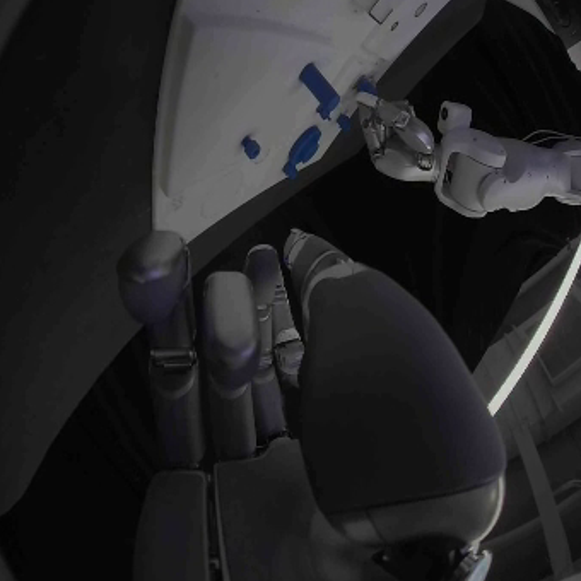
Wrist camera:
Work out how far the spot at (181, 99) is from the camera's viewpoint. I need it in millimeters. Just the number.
110

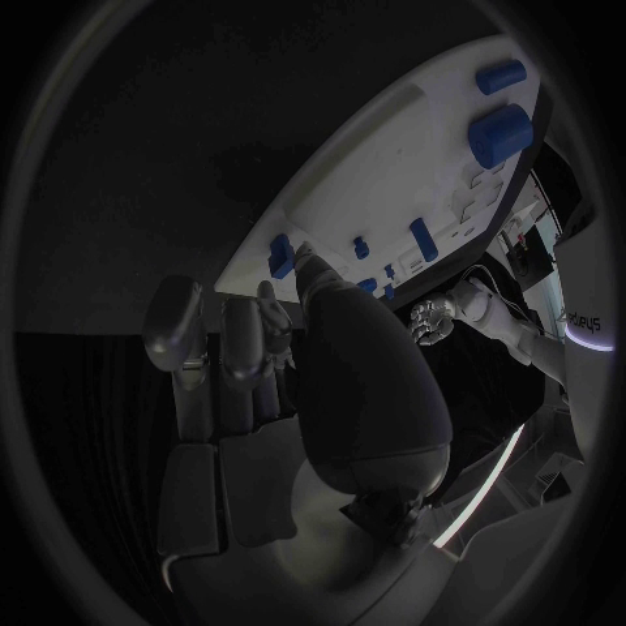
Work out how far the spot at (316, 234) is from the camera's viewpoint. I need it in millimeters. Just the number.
143

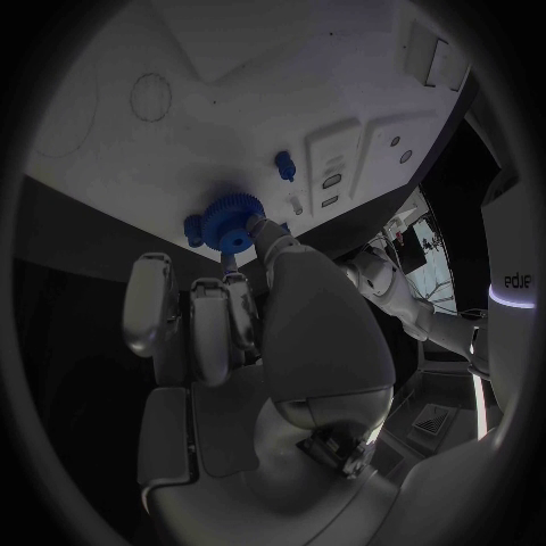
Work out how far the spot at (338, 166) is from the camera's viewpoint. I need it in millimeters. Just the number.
131

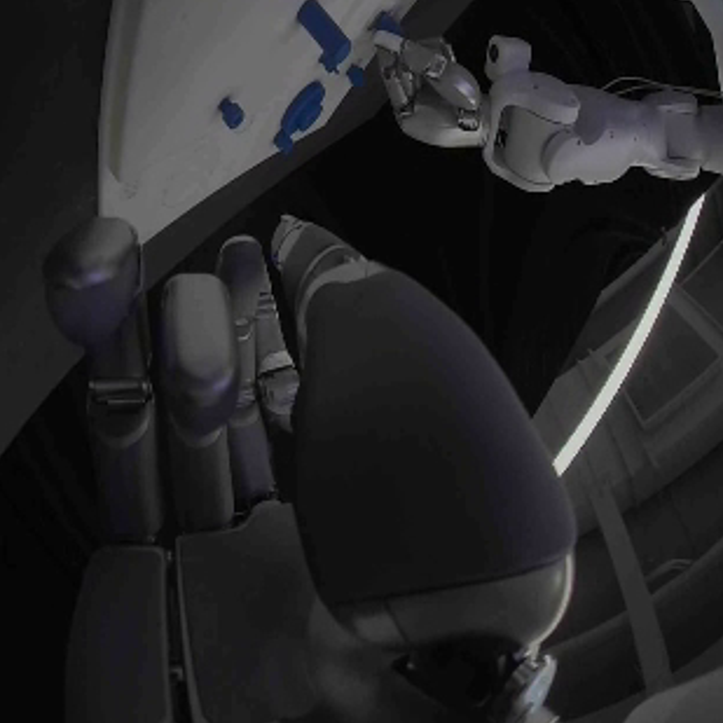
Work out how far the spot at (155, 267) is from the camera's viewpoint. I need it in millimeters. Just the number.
300

